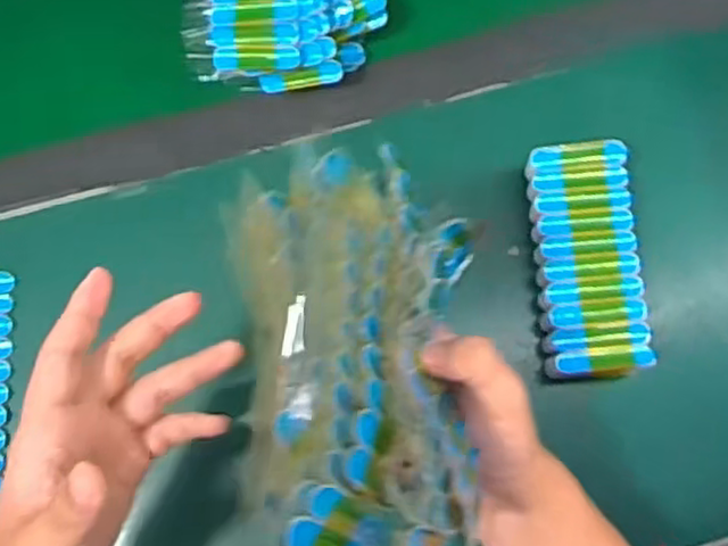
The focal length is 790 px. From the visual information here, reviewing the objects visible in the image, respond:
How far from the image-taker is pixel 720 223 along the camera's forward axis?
0.600m

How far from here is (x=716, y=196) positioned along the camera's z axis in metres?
0.605

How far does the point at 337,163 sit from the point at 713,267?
0.341m

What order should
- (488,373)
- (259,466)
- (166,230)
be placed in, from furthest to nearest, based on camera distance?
(166,230)
(259,466)
(488,373)

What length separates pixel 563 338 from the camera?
51.7cm

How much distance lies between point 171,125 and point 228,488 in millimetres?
260

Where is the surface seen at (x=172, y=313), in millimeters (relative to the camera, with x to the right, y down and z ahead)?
(-98, 21, 409)

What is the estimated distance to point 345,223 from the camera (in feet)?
1.261

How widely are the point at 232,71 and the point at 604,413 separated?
0.356m

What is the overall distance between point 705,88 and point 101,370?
48.8 cm

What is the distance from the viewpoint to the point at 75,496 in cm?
31.5

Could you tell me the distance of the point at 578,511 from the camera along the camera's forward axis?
421mm

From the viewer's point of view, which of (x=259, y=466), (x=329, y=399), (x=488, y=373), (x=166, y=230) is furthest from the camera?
(x=166, y=230)

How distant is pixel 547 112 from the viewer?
621mm

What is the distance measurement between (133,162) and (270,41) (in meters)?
0.131

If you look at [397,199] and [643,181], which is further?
[643,181]

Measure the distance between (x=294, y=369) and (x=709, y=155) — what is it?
0.420m

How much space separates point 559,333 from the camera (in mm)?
518

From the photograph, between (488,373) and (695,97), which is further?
(695,97)

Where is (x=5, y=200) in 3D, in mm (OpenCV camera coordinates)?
(-254, -51, 570)

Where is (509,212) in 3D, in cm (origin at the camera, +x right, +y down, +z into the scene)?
(10.4, -4.3, 56.8)

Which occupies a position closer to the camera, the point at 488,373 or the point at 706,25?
the point at 488,373

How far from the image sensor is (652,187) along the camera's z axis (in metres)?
0.612
